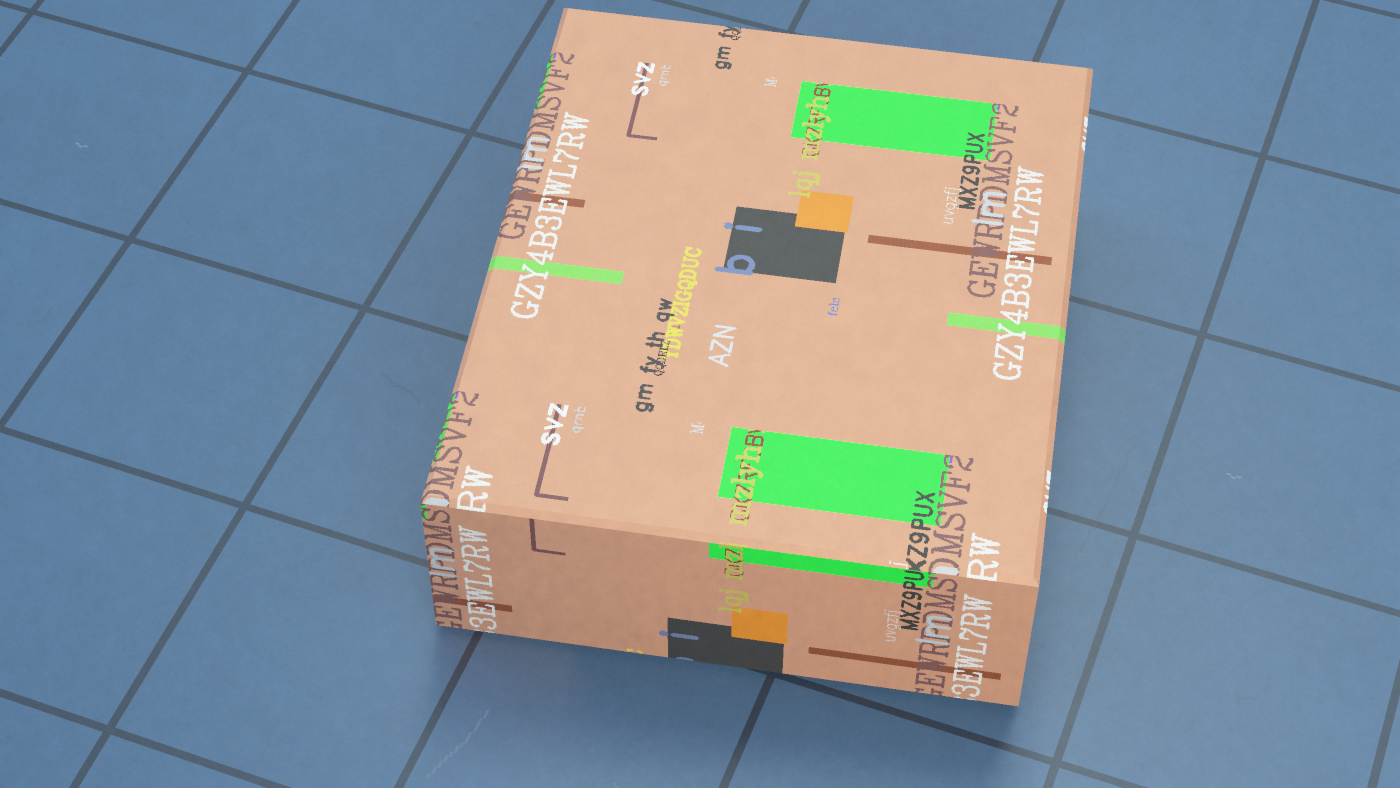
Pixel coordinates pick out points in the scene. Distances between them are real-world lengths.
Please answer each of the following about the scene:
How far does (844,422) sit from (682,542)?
0.026 metres

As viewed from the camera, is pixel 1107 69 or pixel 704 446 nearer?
pixel 704 446

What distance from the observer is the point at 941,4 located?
0.413 metres

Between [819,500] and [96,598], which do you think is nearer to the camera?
[819,500]

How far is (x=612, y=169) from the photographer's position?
35.3cm

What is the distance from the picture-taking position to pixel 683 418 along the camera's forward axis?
1.071ft

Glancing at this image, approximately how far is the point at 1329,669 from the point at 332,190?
155mm

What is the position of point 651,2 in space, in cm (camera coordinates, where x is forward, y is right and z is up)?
(41.3, -0.7, 6.0)

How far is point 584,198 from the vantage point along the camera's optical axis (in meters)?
0.350

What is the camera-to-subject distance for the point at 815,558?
0.314 metres

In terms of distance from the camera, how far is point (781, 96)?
362mm

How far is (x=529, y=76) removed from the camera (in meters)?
0.403

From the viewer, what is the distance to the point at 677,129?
35.8 centimetres

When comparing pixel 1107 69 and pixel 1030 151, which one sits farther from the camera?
pixel 1107 69

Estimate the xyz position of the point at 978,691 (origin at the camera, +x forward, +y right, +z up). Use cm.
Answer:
(33.0, 3.4, -3.7)

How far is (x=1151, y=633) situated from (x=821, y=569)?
50 millimetres

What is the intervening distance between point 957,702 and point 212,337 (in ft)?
0.379
